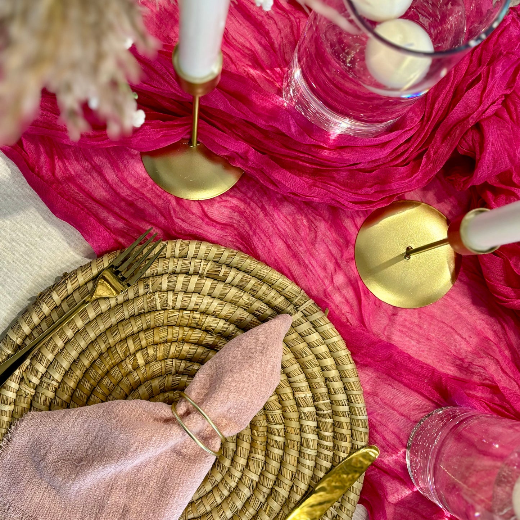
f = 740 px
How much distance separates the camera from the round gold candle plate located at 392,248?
about 64.8 cm

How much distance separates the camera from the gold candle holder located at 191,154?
about 62.5 cm

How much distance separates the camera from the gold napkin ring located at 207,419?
about 55.5 cm

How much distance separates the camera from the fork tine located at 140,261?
about 57.8 cm

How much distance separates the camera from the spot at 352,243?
about 65.1 cm

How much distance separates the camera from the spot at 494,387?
about 65.2 cm

